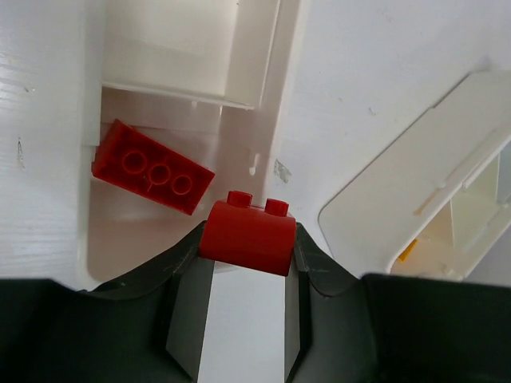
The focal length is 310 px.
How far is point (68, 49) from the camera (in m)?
0.157
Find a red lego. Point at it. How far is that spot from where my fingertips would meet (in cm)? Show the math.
Where the fingertips would meet: pixel (242, 229), depth ≈ 14.9 cm
Red lego: pixel (132, 161), depth ≈ 17.0 cm
Ahead = object depth − fingertip depth = 17.0 − 14.9 = 2.1 cm
Right of the fingertips ≈ -6.1 cm
Down from the fingertips ≈ -3.4 cm
Distance = √(ahead² + right² + down²) = √(2.1² + (-6.1)² + (-3.4)²) = 7.3 cm
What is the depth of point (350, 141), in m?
0.298
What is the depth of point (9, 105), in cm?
15.2
